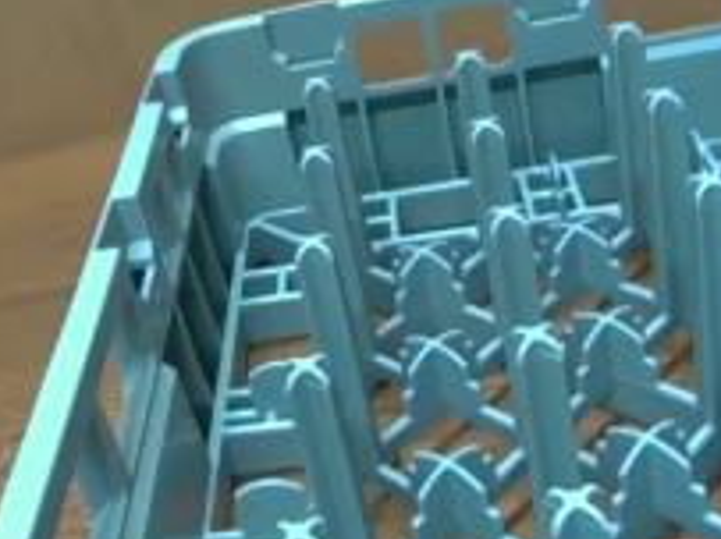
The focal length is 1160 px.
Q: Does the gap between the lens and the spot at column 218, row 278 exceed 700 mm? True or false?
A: false
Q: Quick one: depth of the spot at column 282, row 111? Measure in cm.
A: 44.6 cm
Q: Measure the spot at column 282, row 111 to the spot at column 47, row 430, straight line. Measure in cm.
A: 22.6 cm
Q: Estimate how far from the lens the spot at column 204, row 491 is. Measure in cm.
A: 35.7 cm
